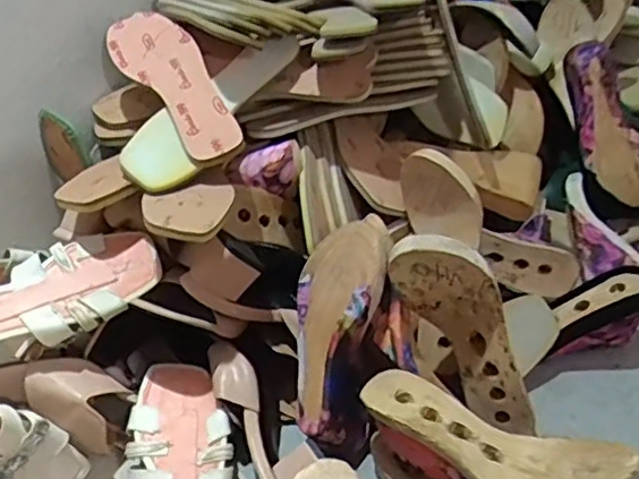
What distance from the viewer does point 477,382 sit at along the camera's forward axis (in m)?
0.655

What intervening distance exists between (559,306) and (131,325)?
48.3cm

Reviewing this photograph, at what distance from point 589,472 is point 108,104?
0.643 meters

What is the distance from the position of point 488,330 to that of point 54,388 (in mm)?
416

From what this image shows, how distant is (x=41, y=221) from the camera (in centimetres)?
76.8

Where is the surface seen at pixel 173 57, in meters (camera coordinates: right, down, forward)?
(-0.157, -0.196, 0.731)

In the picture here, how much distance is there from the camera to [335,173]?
0.756m

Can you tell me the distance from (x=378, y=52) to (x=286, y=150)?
0.176 metres

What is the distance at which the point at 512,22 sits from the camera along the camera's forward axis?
89.6 cm

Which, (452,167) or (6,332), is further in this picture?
(452,167)

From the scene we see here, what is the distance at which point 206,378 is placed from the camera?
0.667 metres

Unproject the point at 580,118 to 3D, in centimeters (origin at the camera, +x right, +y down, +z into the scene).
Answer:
(33.3, -15.4, 86.5)

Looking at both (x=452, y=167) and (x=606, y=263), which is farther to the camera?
(x=606, y=263)

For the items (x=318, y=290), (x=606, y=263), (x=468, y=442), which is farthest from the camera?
(x=606, y=263)

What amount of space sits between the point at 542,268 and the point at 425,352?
0.168m

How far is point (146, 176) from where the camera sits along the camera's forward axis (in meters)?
0.655

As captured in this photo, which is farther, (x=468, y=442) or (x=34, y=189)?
(x=34, y=189)

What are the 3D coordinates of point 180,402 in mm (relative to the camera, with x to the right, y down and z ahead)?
(-136, 160, 650)

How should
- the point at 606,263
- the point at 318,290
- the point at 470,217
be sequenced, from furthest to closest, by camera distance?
the point at 606,263 → the point at 470,217 → the point at 318,290

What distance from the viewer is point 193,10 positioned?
28.75 inches

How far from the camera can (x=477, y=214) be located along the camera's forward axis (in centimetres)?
71.1

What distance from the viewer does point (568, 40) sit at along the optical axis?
0.968 m

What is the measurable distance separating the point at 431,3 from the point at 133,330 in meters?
0.549
